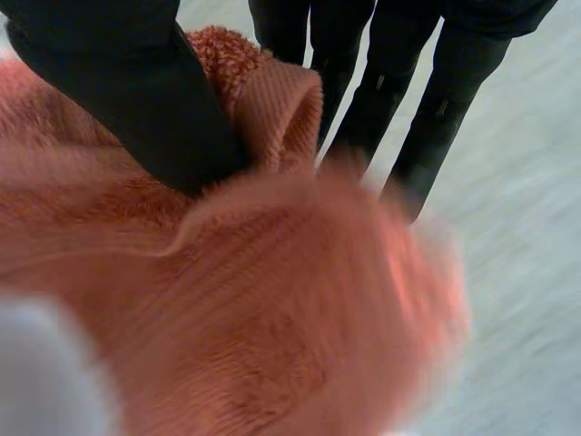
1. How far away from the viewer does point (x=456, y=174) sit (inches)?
17.5in.
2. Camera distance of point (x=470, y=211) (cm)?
44.7cm.
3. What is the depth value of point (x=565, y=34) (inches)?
15.8in.
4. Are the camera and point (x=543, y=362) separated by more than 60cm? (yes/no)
No.
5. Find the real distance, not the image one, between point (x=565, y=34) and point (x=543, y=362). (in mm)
397mm.
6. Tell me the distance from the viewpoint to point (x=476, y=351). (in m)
0.463m.
